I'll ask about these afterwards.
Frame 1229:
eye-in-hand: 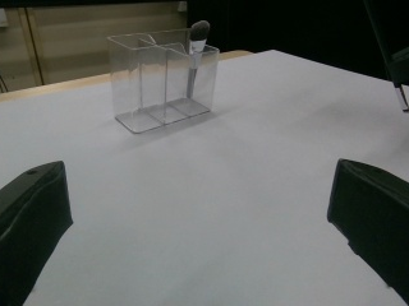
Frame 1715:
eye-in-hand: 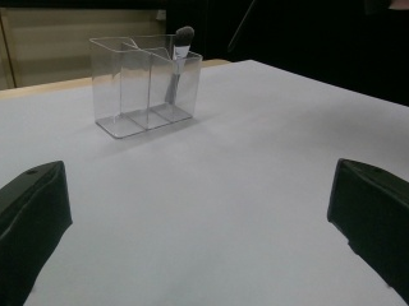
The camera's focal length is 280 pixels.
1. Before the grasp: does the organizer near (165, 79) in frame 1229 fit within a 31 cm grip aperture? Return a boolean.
true
